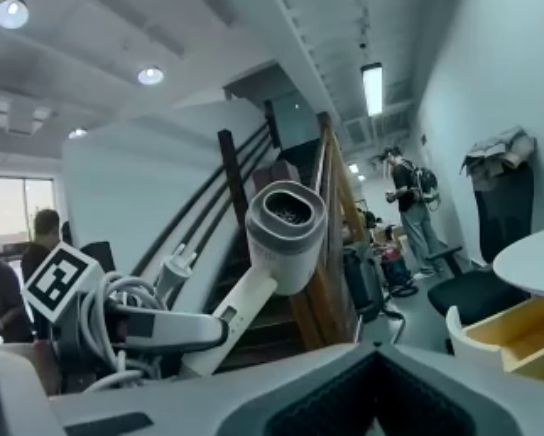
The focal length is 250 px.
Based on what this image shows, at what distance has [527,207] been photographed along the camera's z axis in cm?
74.8

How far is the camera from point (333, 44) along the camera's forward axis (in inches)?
80.74

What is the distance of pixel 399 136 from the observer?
156.54 inches

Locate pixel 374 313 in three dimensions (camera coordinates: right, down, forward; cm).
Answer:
(88.8, 89.5, 213.7)

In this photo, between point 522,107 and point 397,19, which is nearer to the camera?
point 522,107

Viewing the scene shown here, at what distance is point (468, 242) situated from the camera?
219.5 cm

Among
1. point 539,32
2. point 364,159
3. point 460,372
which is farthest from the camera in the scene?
point 364,159

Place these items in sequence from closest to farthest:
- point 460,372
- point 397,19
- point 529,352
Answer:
1. point 460,372
2. point 529,352
3. point 397,19

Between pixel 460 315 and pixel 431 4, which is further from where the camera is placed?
pixel 431 4

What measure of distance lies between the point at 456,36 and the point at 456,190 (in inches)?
62.55

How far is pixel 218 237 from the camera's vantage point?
117.57 inches

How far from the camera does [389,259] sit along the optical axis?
285.8 centimetres

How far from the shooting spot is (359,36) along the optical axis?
194.1 centimetres

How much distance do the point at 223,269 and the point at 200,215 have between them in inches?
23.71

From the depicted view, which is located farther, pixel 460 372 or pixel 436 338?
pixel 436 338

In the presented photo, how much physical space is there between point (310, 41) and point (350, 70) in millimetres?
707

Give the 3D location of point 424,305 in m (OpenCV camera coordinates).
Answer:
(1.329, 0.816, 1.953)

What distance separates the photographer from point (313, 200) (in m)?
0.236

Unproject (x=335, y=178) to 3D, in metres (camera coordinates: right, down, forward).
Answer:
(0.630, -0.414, 2.578)

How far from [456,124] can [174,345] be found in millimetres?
2418

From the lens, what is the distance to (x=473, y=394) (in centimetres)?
4.8

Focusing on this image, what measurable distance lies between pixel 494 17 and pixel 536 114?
57.5 centimetres

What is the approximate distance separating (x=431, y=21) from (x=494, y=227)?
5.969 ft
